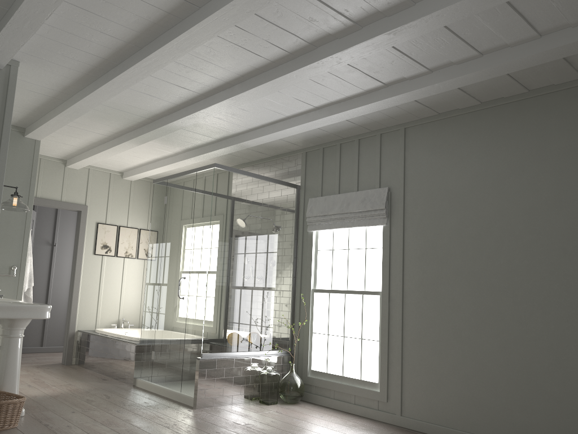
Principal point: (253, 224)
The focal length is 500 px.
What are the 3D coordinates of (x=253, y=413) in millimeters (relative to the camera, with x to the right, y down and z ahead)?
(-5, 1729, 4567)

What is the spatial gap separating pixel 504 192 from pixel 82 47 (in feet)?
11.2

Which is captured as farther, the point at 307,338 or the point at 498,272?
the point at 307,338

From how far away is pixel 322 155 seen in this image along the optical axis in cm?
553

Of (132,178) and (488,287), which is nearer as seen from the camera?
(488,287)

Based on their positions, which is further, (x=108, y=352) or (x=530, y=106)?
(x=108, y=352)

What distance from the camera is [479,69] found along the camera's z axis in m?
3.43

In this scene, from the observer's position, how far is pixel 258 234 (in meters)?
5.33

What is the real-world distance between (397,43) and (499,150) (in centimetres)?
153

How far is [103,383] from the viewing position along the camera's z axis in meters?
5.57

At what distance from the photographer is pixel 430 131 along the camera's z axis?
15.0 feet

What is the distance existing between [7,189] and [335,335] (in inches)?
152

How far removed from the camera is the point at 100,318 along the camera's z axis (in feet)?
23.3

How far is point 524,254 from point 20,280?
4.93 m

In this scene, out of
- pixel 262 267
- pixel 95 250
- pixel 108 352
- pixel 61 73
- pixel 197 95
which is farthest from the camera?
pixel 95 250

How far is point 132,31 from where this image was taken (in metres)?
3.35

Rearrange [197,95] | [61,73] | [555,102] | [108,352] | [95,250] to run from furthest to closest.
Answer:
[95,250], [108,352], [197,95], [61,73], [555,102]

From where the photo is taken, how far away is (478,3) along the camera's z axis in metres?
2.67

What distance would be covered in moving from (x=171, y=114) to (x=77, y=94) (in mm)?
882

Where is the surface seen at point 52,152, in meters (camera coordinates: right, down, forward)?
(-2.65, -0.95, 6.56)

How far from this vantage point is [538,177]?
3813 mm

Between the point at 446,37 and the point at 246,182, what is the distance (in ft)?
8.39

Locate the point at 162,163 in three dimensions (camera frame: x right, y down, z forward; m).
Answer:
(-1.21, -0.82, 6.61)
